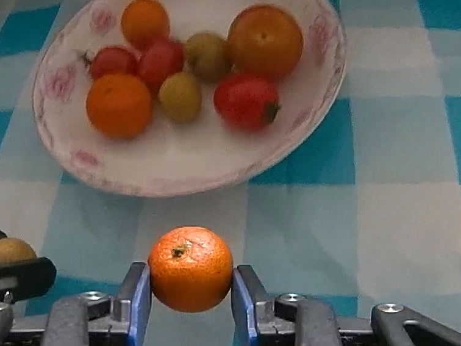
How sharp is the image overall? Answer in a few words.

Somewhat soft and grainy

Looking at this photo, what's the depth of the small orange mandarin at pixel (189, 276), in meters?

0.135 m

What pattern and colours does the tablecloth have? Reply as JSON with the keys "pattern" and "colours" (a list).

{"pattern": "checked", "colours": ["blue", "white"]}

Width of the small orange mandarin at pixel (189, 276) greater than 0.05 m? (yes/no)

no

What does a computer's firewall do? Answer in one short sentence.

A firewall monitors network traffic and blocks connections that its rules don't allow.

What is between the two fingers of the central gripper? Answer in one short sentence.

An orange citrus fruit is between the gripper's fingers.

